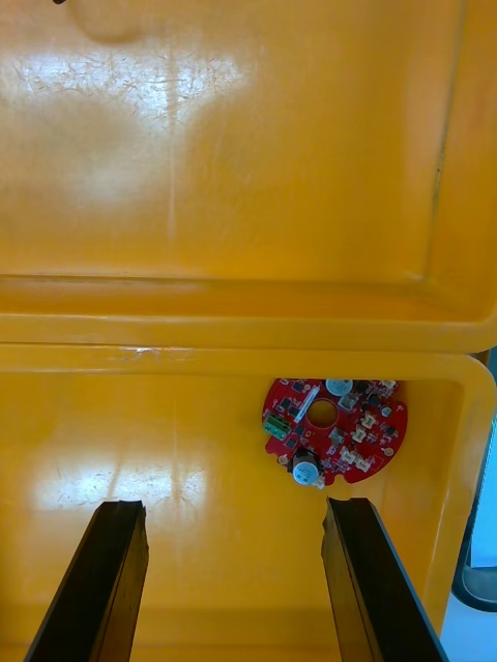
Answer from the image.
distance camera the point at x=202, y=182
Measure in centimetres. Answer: 23
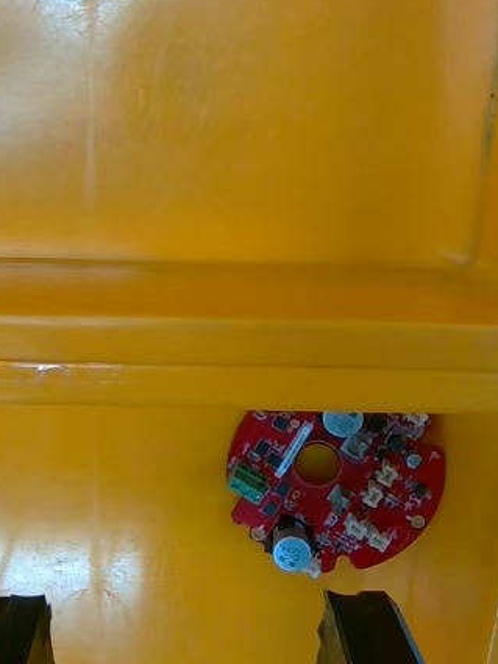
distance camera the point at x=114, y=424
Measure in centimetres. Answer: 26
